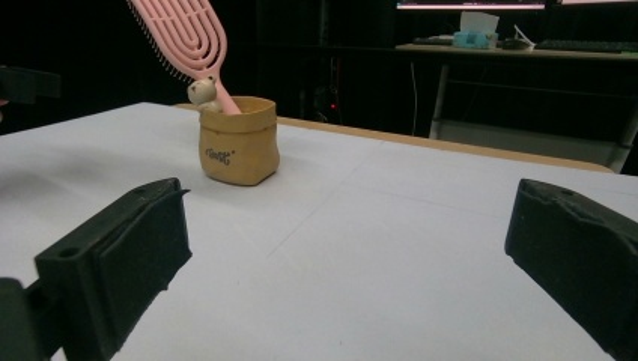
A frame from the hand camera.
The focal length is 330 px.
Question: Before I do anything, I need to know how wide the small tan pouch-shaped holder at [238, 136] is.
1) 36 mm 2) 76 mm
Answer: 2) 76 mm

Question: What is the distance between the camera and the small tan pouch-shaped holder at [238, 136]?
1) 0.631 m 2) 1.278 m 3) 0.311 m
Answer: 3) 0.311 m

